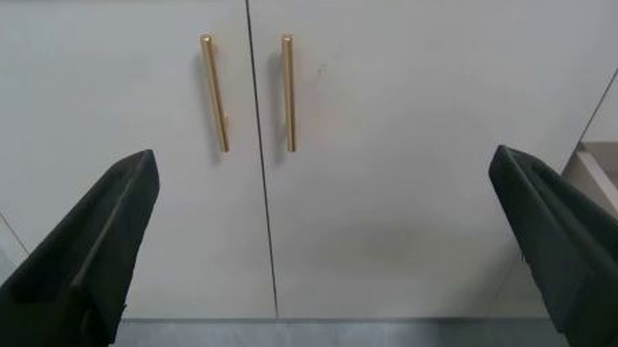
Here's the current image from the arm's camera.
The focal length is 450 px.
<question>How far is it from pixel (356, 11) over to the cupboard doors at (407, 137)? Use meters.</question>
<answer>In the real scene, pixel (356, 11) and the cupboard doors at (407, 137) are separated by 0.180 meters, point to point.</answer>
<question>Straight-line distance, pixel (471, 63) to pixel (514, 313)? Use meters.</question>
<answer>The vector from pixel (471, 63) to pixel (514, 313) has a length of 0.584 meters.</answer>
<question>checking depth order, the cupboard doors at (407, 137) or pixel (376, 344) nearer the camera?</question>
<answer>For the cupboard doors at (407, 137) versus pixel (376, 344), closer to the camera is the cupboard doors at (407, 137).</answer>
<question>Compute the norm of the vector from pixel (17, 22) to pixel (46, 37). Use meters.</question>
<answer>As the crow flies, pixel (17, 22) to pixel (46, 37) is 0.028 meters.</answer>
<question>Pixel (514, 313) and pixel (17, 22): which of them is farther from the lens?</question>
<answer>Comparing pixel (17, 22) and pixel (514, 313), the more distant object is pixel (514, 313).</answer>
